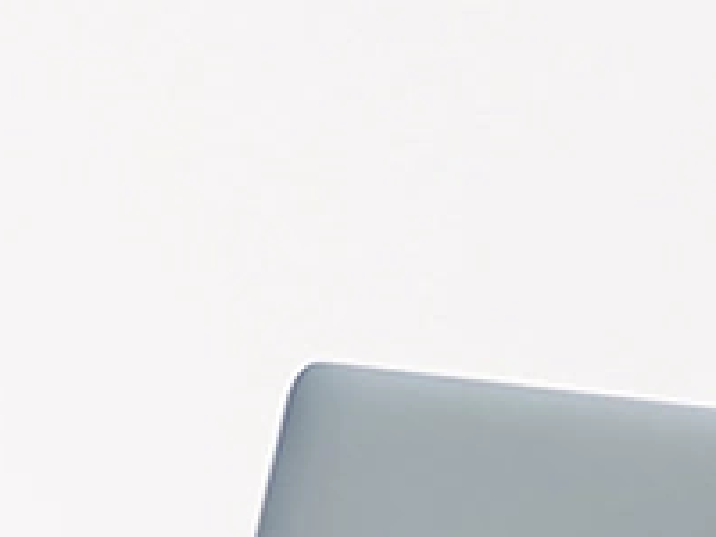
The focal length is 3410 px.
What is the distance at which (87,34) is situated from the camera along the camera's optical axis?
373 centimetres

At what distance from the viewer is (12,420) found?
3764mm

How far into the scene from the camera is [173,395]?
3.63m

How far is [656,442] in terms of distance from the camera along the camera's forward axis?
1.11m

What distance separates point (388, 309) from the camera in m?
3.45

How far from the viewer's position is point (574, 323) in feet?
10.8

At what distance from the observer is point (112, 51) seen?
371 cm

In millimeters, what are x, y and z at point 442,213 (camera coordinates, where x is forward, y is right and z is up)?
(3409, 81, 54)

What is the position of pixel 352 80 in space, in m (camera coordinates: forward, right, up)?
(3.49, -0.01, 0.19)

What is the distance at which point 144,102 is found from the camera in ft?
12.1

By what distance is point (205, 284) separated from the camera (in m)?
3.62

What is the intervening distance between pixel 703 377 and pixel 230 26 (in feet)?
2.29

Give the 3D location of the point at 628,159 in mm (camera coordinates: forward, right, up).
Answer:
(3270, 250, 102)

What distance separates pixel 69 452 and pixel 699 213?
83 cm
